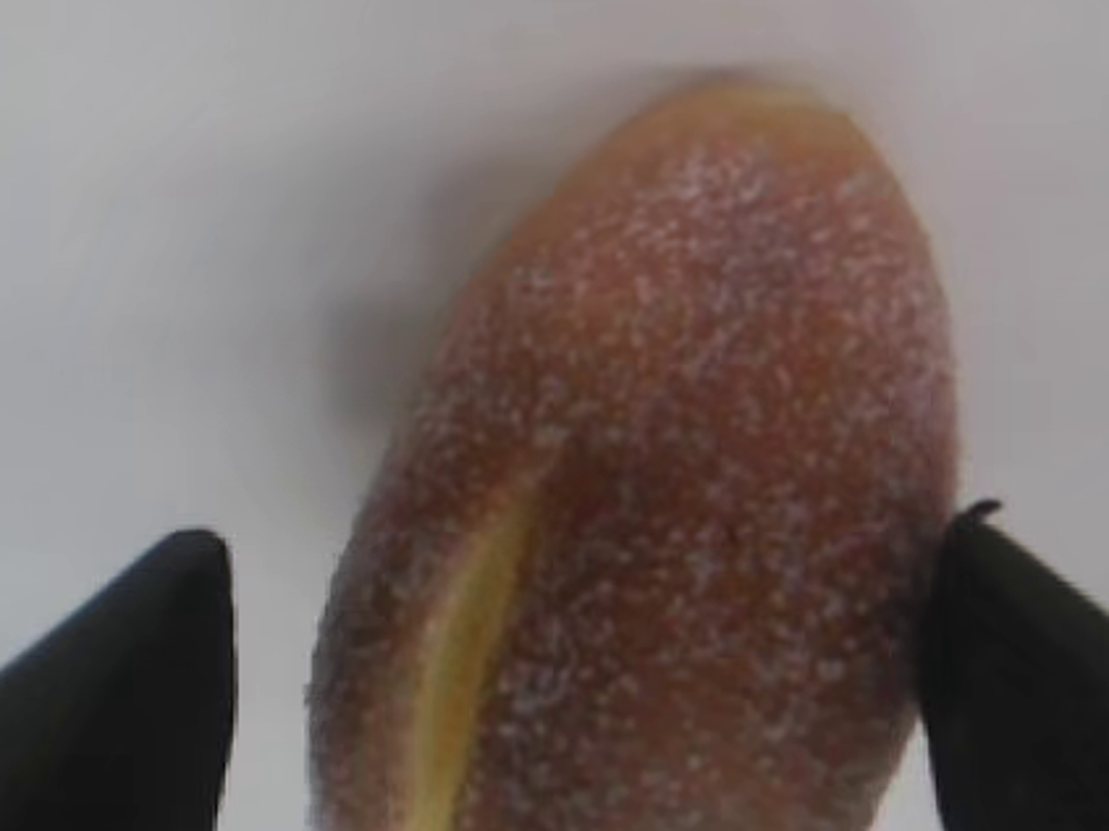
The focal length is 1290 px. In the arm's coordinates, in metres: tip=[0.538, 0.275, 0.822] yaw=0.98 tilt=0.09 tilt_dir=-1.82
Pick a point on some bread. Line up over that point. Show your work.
Bread: pixel (614, 709)
Going straight down, the gripper lands at: (579, 620)
Error right in the picture ≈ 0.004 m
Error up in the picture ≈ -0.004 m
Picture right, in the arm's axes = (cos(yaw), sin(yaw)) = (cos(0.98), sin(0.98)) = (0.557, 0.830)
Picture up, in the arm's axes = (-sin(yaw), cos(yaw)) = (-0.830, 0.557)
Move = error right · picture right + error up · picture up = 0.004 · (0.557, 0.830) + (-0.004) · (-0.830, 0.557) = (0.006, 0.001) m
Goal = tip + move = (0.538, 0.275) + (0.006, 0.001) = (0.544, 0.276) m
Length of the move = √(0.006² + 0.001²) = 0.006 m
Already lined up (within 0.02 m)? 0.006 < 0.02, so yes
